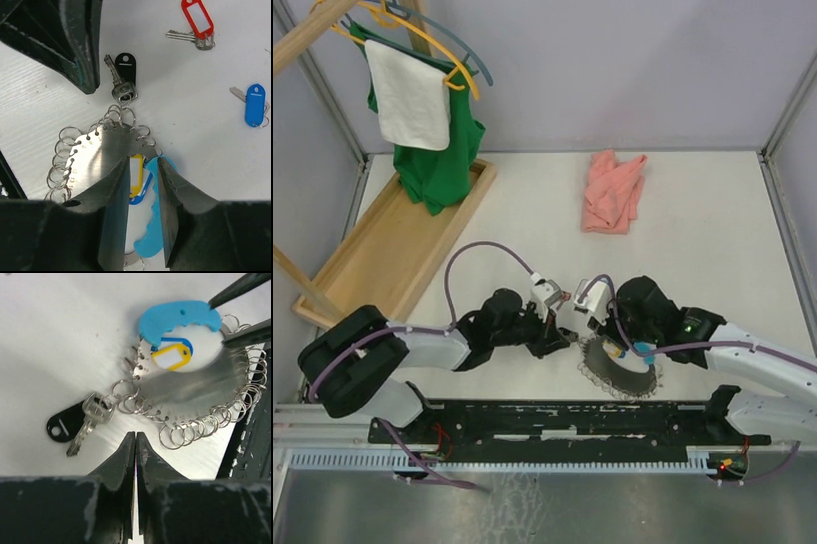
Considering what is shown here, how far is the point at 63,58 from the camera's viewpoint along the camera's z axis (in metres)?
0.156

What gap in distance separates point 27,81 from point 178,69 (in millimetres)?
152

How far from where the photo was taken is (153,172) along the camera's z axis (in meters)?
0.231

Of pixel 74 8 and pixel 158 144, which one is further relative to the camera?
pixel 158 144

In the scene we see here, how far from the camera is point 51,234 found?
0.124ft

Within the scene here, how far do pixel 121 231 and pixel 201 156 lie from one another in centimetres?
16.2

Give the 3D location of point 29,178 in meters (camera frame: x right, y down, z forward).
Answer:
(-0.108, 0.043, 0.229)

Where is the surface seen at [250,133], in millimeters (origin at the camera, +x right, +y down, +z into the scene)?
(132, -2, 246)

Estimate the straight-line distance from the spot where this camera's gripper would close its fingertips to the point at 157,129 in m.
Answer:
0.092

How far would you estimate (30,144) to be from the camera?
0.742 ft

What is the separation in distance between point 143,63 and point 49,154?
135mm

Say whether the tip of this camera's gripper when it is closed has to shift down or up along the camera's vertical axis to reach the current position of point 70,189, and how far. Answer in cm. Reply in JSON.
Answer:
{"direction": "down", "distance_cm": 3.9}

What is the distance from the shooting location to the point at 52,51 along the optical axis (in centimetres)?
15.2

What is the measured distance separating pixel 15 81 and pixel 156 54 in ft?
0.469

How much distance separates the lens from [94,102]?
0.228 m

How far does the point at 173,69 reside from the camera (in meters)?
0.232

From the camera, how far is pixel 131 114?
0.232m

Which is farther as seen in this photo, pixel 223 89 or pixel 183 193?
pixel 223 89

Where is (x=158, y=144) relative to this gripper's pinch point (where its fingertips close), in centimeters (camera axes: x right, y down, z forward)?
(1.9, -0.8, 8.8)

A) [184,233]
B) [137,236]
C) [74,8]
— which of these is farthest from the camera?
[137,236]

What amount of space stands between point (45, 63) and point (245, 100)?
206 millimetres

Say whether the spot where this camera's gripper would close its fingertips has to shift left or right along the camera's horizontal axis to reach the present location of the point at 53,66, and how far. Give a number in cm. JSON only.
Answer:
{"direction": "left", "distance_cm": 6.9}

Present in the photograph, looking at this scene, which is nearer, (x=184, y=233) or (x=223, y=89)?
(x=184, y=233)

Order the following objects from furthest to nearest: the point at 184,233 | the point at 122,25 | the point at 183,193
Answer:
1. the point at 122,25
2. the point at 183,193
3. the point at 184,233

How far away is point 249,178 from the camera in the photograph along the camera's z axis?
9.88 inches

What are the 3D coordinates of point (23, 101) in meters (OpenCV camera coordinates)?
(-0.110, -0.034, 0.222)

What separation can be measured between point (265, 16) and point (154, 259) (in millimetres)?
301
